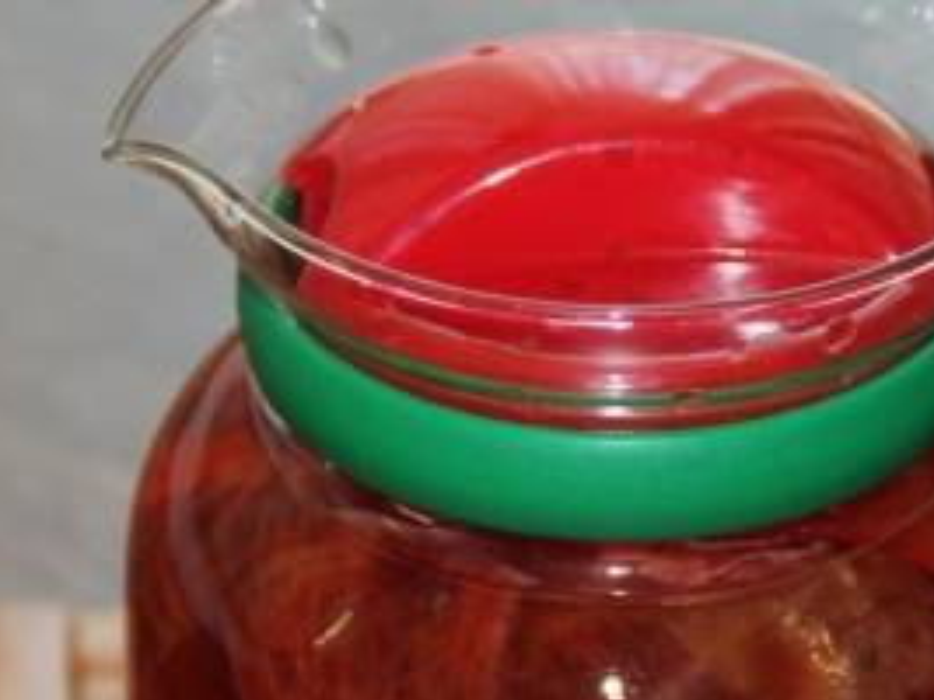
depth at the green lid rim (mm)	591
the red lid camera depth (mm)	610
point 750,113 camera depth (mm)	625
depth at point 851,176 (mm)	619
point 442,649 depth (from camera) (mm)	617
true distance the green lid rim near 610,460 to point 851,176 (mm)	56
distance from the red lid near 627,215 to point 236,1 (mm)	66
